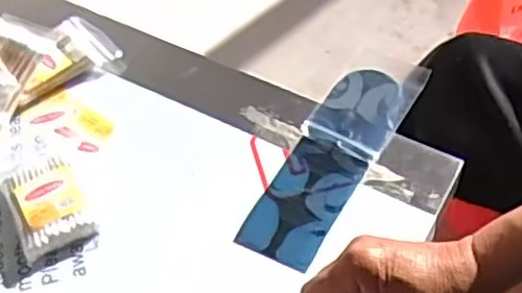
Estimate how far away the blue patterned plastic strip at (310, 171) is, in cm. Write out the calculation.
Edge pixels: (384, 72), (266, 257)
True size: about 17.4 cm
Apparent size = sqrt((384 - 266)^2 + (257 - 72)^2) = 219 px
Focal length: about 690 px
Distance = focal length * true size / apparent size = 690 * 17.4 / 219 = 54.8 cm
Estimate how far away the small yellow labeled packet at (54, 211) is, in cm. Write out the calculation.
Edge pixels: (25, 164), (57, 254)
True size: about 7.0 cm
Apparent size = sqrt((57 - 25)^2 + (254 - 164)^2) = 96 px
Distance = focal length * true size / apparent size = 690 * 7.0 / 96 = 50.3 cm
